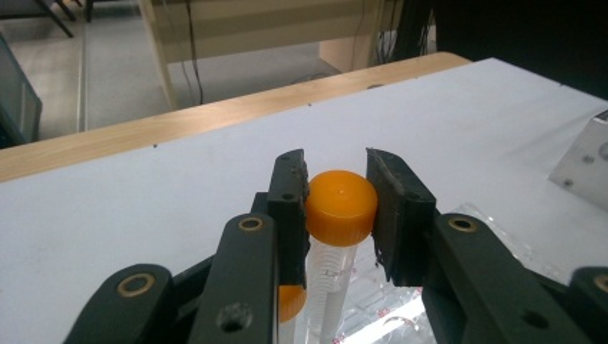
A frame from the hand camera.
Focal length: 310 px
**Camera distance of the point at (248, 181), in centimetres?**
30.5 cm

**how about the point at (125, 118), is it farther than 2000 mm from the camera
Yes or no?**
no

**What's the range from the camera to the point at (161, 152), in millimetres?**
334 mm

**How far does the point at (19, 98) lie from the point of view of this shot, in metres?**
1.319 m

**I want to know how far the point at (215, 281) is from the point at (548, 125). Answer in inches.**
19.2 in

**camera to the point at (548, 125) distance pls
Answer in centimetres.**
40.1 cm

